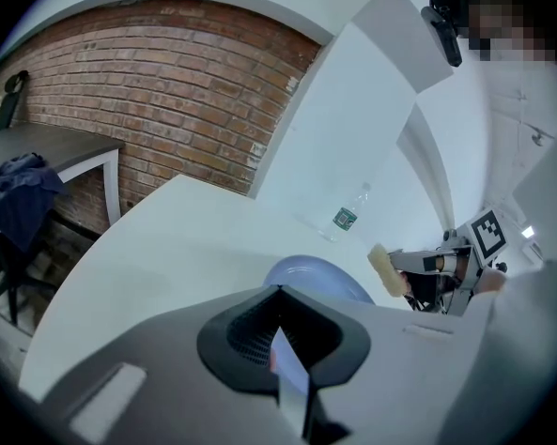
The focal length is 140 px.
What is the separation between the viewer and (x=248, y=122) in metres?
0.493

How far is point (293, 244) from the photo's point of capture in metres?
0.371

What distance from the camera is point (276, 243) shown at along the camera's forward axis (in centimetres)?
34.1

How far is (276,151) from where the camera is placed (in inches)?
16.09

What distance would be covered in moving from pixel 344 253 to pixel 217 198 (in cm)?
44.4

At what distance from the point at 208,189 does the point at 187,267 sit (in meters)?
0.281

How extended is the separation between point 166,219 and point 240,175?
438 mm

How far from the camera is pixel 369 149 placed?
1.444ft

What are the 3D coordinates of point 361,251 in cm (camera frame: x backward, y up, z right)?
(-55.6, -12.5, 35.5)

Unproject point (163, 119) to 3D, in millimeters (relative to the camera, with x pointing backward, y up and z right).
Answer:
(-401, 416, -465)

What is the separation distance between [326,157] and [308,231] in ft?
0.850

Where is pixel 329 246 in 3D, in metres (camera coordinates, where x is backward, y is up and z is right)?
(-0.454, -0.080, 0.169)

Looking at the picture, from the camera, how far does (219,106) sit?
1.424 ft

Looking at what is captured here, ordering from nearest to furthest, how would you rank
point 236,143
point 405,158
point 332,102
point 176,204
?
point 176,204, point 332,102, point 236,143, point 405,158

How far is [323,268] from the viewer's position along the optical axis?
0.293 meters

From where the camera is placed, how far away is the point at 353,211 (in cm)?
43.1

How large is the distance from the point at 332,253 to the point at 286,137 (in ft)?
1.267

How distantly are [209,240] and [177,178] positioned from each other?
259 millimetres

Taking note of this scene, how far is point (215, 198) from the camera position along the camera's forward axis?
1.220ft

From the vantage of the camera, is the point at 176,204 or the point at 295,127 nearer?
the point at 176,204

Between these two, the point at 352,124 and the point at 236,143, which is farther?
the point at 236,143

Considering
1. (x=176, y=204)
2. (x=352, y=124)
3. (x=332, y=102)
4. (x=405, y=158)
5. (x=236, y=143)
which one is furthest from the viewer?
(x=405, y=158)

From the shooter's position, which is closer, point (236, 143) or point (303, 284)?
point (303, 284)
